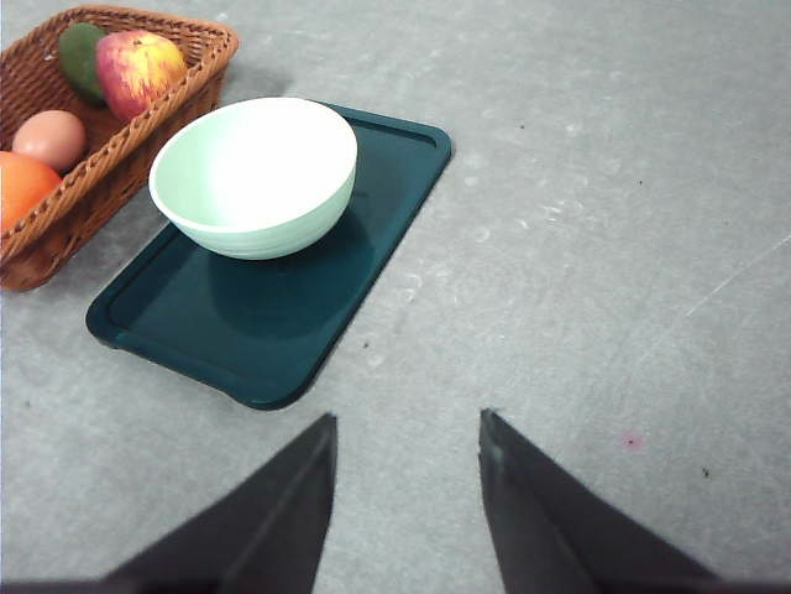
Would a gripper starting at the right edge of the image have less or more risk of hitting the tray at (251, 328) than one at the left edge? Answer: Less.
Sweeping sideways from the photo's centre, which direction gets you to the green avocado before you hit the edge, right or left? Answer: Left.
Would cropping away the left half of this picture keep the part of the tray at (251, 328) in view? Answer: No.
